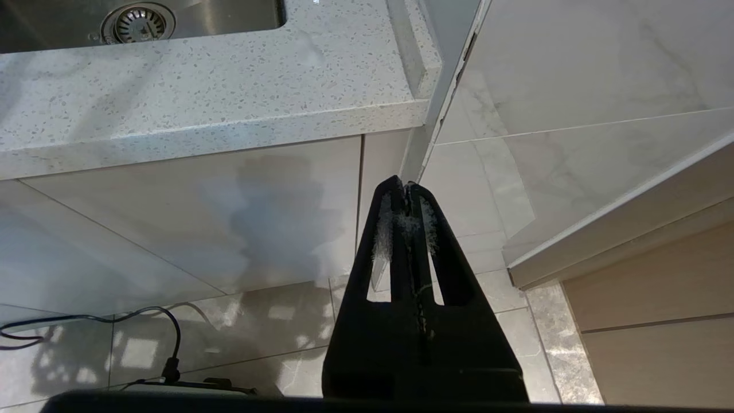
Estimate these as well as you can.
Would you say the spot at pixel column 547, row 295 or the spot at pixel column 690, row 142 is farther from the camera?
the spot at pixel column 547, row 295
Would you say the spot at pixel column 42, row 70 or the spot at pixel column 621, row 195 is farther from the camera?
the spot at pixel column 621, row 195
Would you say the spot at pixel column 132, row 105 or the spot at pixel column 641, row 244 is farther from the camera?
the spot at pixel column 641, row 244
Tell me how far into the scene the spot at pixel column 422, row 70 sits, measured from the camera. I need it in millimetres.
278 millimeters
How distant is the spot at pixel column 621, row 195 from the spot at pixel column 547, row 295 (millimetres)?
582 millimeters
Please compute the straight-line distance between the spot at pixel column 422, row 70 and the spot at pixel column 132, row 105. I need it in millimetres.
235 millimeters
